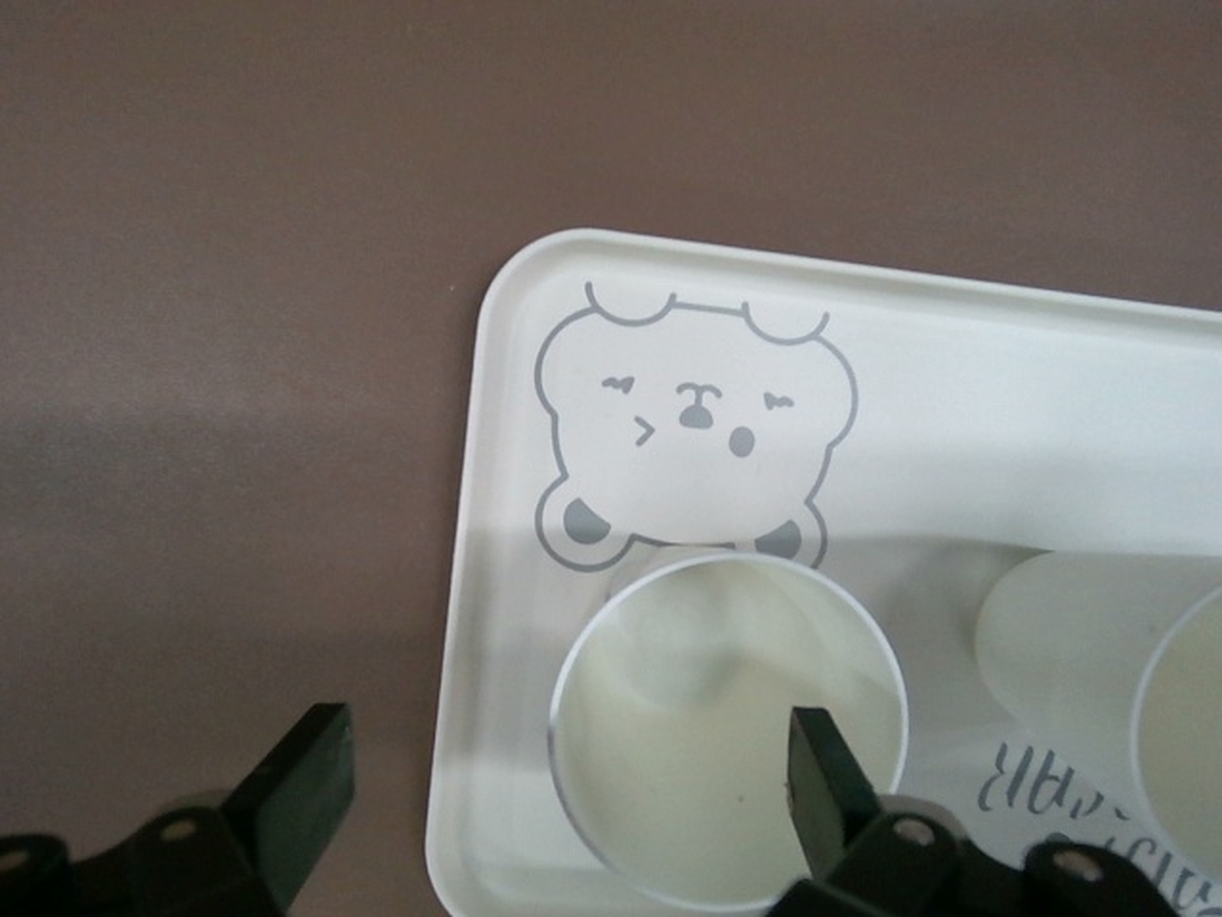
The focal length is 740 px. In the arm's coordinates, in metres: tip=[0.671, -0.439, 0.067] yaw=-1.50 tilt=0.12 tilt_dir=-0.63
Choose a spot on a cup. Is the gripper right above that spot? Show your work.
Cup: pixel (680, 682)
Where the gripper would land: (570, 745)
Gap right in the image: about 0.036 m
Gap up in the image: about -0.007 m, ignoring height (the point only appears above the landing spot because of the viewpoint)
Image right, in the arm's axes = (cos(yaw), sin(yaw)) = (cos(-1.50), sin(-1.50)) = (0.071, -0.997)
Image up, in the arm's axes = (-sin(yaw), cos(yaw)) = (0.997, 0.071)
Move = gap right * image right + gap up * image up = 0.036 * (0.071, -0.997) + (-0.007) * (0.997, 0.071) = (-0.004, -0.036) m
Goal = tip + move = (0.671, -0.439) + (-0.004, -0.036) = (0.667, -0.475) m
Distance to move = sqrt((-0.004)^2 + (-0.036)^2) = 0.036 m
Lined up (within 0.02 m)? 0.036 >= 0.02, so no
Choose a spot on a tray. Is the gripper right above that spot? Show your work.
Tray: pixel (902, 430)
Where the gripper would land: (570, 745)
Gap right in the image: about 0.110 m
Gap up in the image: about 0.071 m
Image right, in the arm's axes = (cos(yaw), sin(yaw)) = (cos(-1.50), sin(-1.50)) = (0.071, -0.997)
Image up, in the arm's axes = (-sin(yaw), cos(yaw)) = (0.997, 0.071)
Move = gap right * image right + gap up * image up = 0.110 * (0.071, -0.997) + 0.071 * (0.997, 0.071) = (0.079, -0.105) m
Goal = tip + move = (0.671, -0.439) + (0.079, -0.105) = (0.750, -0.544) m
Distance to move = sqrt(0.079^2 + (-0.105)^2) = 0.131 m
Lined up (within 0.02 m)? 0.131 >= 0.02, so no
